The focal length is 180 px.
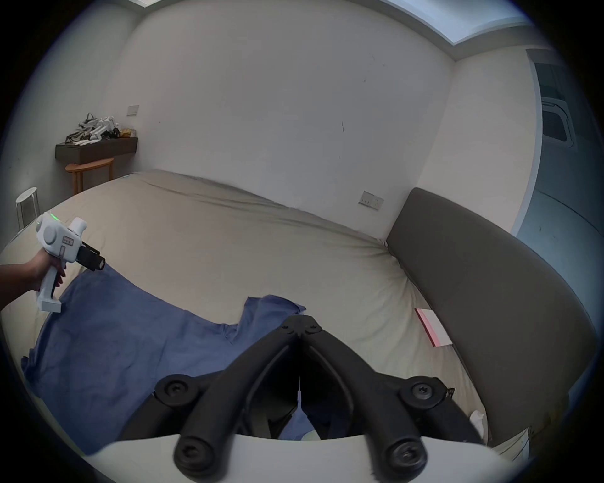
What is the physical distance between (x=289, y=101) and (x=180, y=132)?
0.826 m

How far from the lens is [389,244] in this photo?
123.1cm

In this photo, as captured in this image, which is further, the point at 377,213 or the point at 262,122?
the point at 377,213

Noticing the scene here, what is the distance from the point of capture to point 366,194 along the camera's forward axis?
3.923ft

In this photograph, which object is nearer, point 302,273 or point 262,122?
point 302,273

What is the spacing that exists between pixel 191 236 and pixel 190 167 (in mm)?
854

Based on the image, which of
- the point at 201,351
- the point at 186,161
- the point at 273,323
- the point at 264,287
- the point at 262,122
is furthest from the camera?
the point at 186,161

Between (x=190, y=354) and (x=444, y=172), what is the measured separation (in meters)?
1.468

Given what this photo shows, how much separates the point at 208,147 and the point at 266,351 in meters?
1.363

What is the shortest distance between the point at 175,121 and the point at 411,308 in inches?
74.24

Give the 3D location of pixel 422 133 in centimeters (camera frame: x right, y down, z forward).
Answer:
(88.3, -79.5, 95.8)

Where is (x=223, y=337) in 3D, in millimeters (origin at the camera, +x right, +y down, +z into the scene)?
(-171, 209, 330)

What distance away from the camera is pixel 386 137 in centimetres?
100.0

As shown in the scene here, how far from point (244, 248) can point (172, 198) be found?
0.548 m

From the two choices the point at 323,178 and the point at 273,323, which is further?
the point at 323,178

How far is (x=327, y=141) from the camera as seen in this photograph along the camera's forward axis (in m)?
1.036

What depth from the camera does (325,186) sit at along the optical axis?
3.866 ft

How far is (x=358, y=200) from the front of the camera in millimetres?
1217

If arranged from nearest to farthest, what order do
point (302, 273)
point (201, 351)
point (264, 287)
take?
point (201, 351) < point (264, 287) < point (302, 273)

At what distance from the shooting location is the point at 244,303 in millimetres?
434

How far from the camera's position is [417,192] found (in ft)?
3.396

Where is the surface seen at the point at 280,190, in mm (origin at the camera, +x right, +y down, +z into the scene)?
(-151, -357, 1191)

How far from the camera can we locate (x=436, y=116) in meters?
0.873
